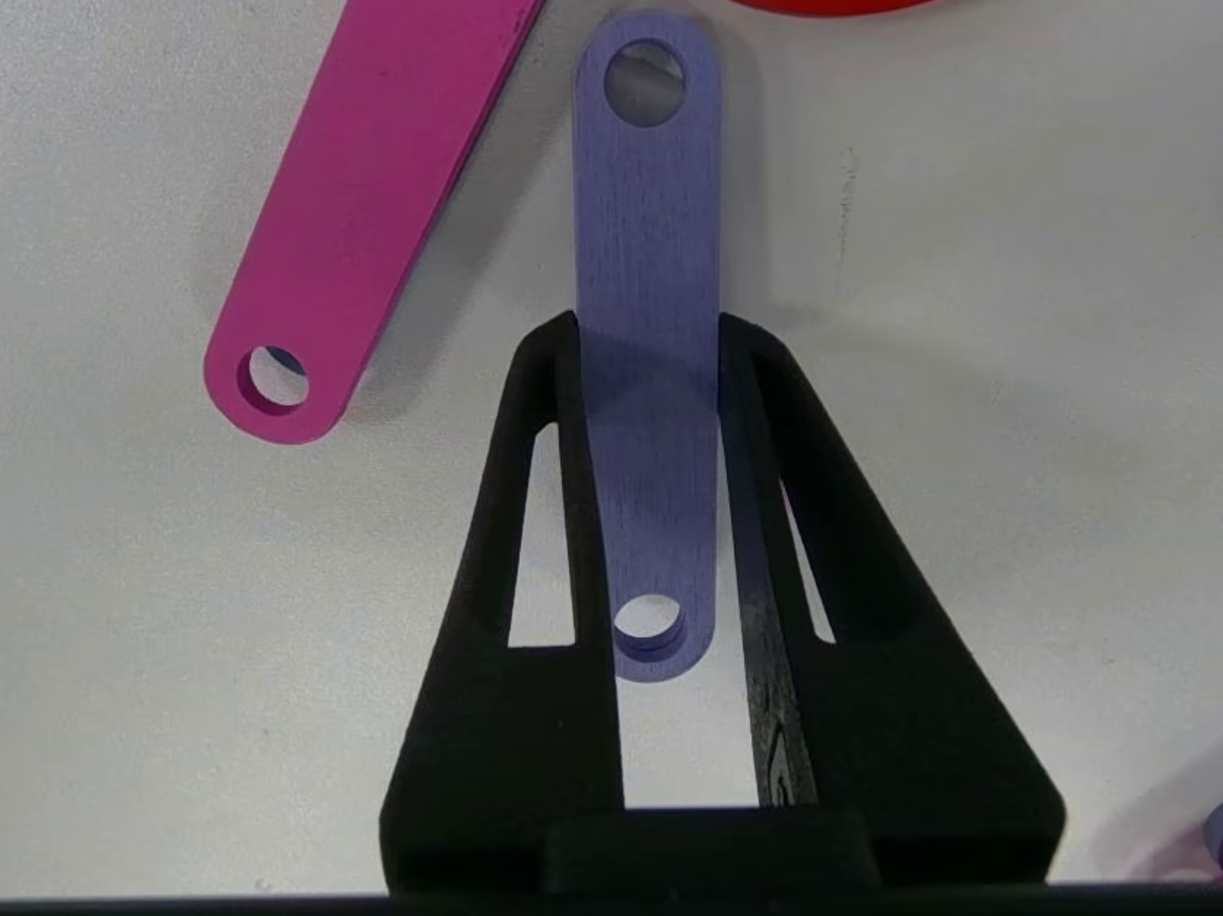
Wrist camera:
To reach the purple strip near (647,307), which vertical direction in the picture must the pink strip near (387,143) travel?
down

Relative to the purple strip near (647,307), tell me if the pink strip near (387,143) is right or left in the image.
left

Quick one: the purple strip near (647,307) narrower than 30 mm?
yes

